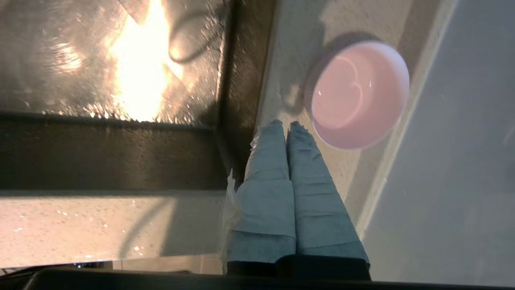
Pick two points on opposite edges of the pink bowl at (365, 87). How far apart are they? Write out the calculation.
Real size ~ 12.5 cm
Endpoints: (327, 143), (392, 48)
Apparent size = sqrt((392 - 327)**2 + (143 - 48)**2) = 115 px
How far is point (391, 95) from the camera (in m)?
0.303
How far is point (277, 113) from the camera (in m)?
0.318
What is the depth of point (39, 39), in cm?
40.9
